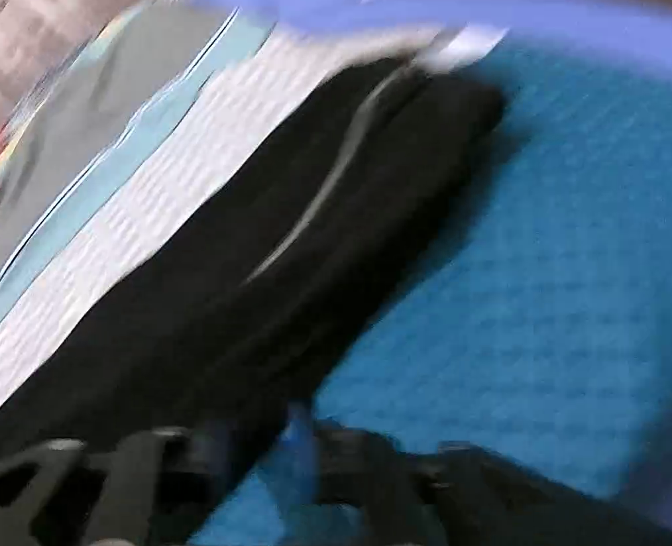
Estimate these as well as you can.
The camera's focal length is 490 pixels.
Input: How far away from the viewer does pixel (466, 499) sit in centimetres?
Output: About 7.0 centimetres.
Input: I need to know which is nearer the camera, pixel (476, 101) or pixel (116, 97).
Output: That's pixel (476, 101).
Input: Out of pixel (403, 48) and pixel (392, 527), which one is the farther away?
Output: Pixel (403, 48) is more distant.
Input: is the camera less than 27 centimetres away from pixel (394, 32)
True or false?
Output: False.
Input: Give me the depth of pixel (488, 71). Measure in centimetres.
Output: The camera is 27.5 centimetres from pixel (488, 71).
